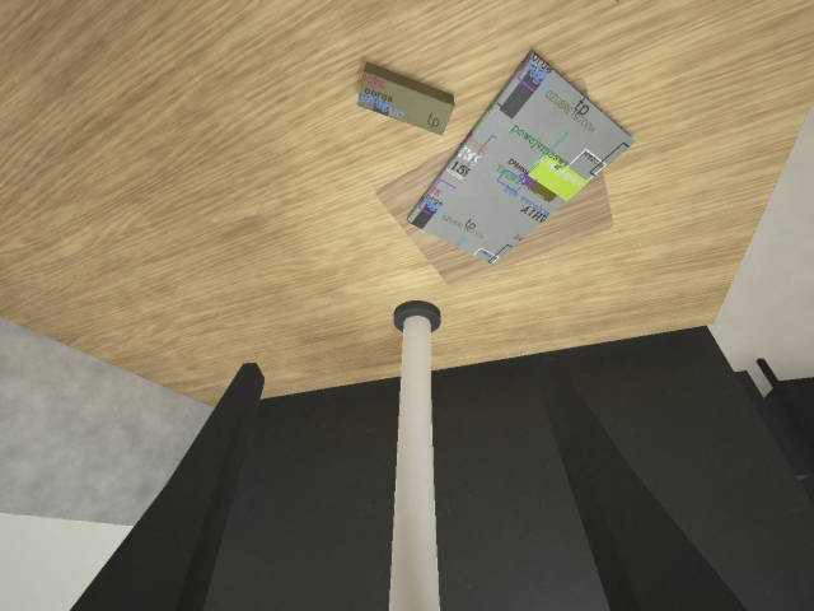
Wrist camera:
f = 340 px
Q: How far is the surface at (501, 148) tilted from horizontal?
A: 0 degrees
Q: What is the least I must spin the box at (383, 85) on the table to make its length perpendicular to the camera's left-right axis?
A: 73 degrees
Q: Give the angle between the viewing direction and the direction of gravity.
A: 53 degrees
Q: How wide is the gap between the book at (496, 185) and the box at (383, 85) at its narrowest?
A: 3.0 cm
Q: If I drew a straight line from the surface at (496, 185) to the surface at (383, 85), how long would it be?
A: 17.2 cm
